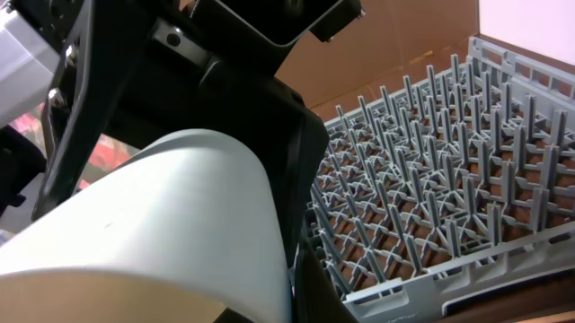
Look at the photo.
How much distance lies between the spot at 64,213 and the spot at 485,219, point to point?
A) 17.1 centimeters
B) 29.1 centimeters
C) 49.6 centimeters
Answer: C) 49.6 centimeters
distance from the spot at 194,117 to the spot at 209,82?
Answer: 2.1 centimeters.
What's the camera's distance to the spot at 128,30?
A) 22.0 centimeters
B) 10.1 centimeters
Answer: B) 10.1 centimeters
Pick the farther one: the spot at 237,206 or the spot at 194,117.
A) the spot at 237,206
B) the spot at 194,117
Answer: B) the spot at 194,117
